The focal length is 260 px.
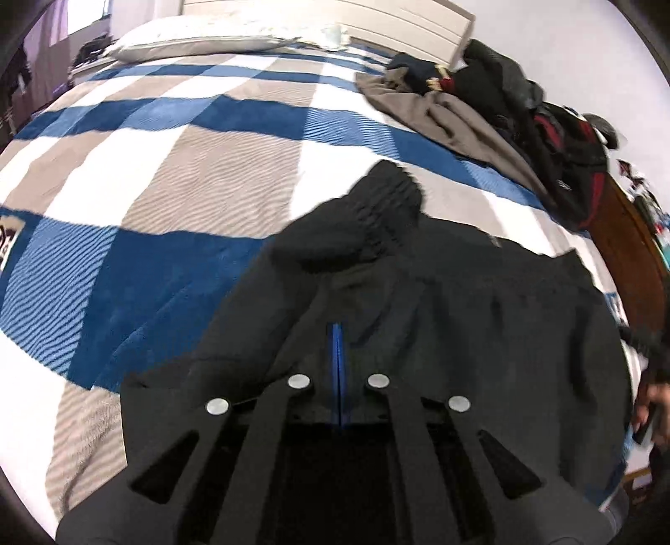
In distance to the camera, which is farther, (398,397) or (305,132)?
(305,132)

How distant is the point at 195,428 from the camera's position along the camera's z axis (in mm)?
56

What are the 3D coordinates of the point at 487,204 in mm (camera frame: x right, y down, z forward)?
(250, -109, 356)

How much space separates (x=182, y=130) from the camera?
27.1 cm

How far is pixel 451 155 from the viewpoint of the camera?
42.8 cm

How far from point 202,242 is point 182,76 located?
21.76 inches

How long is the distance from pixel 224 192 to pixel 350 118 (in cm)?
29.1

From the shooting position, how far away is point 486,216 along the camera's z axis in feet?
1.085

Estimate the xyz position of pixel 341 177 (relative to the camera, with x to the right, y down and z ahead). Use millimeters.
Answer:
(8, -107, 283)

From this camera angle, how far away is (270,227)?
0.705 feet

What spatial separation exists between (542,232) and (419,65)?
0.504m

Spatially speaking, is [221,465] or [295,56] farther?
[295,56]

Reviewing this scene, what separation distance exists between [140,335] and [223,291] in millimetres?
71

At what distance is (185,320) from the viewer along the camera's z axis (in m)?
0.152

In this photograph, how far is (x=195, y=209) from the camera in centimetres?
20.8

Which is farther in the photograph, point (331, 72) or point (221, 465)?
point (331, 72)

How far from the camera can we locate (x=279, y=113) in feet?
1.154

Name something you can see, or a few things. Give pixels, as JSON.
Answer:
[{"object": "ribbed waistband", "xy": [381, 209]}, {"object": "pillow", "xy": [188, 40]}]
